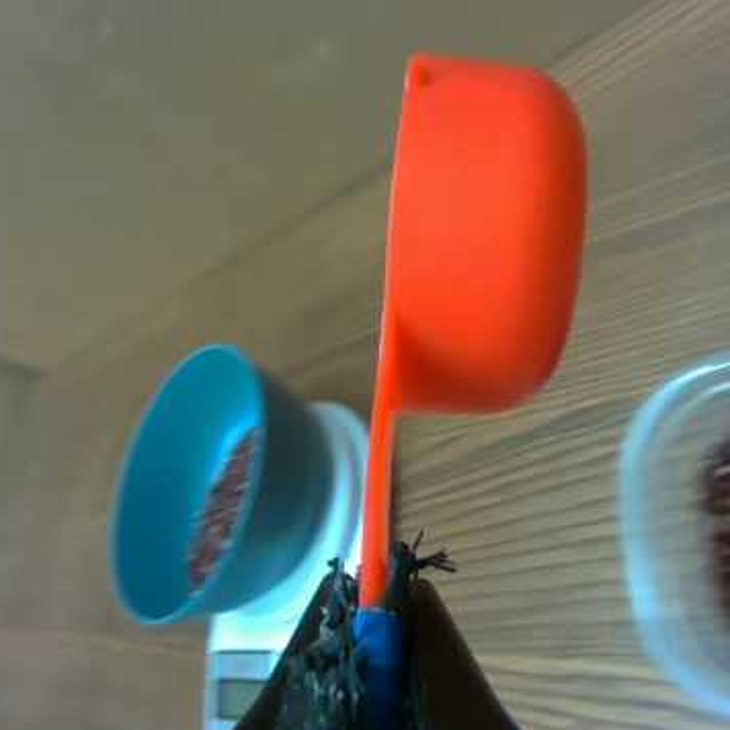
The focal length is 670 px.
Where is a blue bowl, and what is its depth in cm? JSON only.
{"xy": [218, 400], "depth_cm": 45.9}
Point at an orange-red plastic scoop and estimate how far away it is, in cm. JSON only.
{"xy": [491, 177], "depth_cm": 9.9}
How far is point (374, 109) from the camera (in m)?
0.50
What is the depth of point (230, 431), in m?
0.47
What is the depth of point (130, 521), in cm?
44.3
